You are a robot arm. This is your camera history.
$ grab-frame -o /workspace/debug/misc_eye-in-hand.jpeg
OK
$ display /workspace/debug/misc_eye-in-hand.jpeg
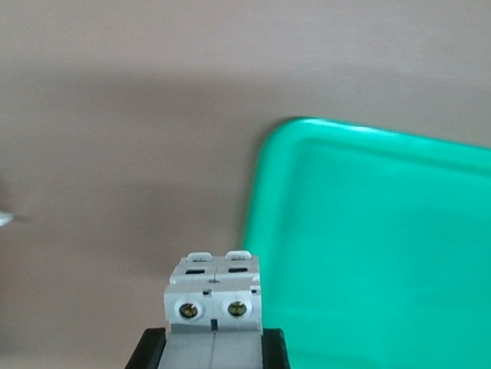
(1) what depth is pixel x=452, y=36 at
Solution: 0.325 meters
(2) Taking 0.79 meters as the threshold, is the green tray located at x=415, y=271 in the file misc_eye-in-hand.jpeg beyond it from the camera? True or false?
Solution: false
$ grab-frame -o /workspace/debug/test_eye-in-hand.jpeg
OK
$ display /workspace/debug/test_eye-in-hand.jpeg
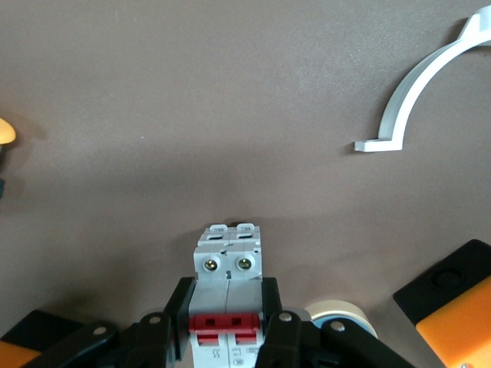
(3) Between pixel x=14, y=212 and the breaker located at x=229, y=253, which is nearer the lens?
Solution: the breaker located at x=229, y=253
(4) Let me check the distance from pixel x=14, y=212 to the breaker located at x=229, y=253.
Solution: 0.162 meters
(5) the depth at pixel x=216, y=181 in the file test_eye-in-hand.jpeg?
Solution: 0.196 meters
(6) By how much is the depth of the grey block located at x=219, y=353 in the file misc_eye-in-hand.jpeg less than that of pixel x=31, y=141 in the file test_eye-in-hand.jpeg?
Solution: 0.053 meters
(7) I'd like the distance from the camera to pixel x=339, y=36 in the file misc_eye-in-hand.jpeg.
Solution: 0.328 meters
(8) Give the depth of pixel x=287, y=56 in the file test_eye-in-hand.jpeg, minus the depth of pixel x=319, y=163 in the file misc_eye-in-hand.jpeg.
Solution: -0.172 meters
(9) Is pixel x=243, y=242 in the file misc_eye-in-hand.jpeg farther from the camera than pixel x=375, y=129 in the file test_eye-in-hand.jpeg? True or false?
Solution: true
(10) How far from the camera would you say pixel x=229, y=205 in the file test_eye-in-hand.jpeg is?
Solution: 0.200 meters
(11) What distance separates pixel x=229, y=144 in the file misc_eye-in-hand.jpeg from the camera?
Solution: 0.351 meters
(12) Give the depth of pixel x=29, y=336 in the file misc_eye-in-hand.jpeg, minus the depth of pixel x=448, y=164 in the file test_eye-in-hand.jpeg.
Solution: 0.211 meters
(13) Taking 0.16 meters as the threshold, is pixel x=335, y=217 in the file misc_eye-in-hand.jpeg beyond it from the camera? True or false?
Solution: true
